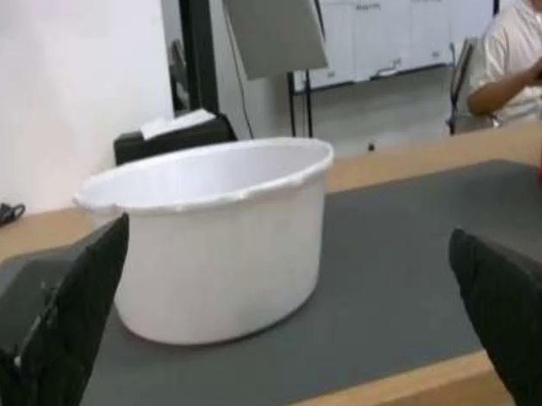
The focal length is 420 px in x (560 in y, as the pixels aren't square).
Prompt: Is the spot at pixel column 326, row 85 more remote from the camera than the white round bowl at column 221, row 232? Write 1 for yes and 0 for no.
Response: 1

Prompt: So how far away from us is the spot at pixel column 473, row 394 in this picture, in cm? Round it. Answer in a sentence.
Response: In camera coordinates, the spot at pixel column 473, row 394 has a depth of 28 cm.

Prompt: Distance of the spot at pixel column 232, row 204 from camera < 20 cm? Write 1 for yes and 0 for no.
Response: 0

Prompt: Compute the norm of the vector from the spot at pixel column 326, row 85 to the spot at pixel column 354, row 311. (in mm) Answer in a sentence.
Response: The estimated distance from the spot at pixel column 354, row 311 to the spot at pixel column 326, row 85 is 2750 mm.

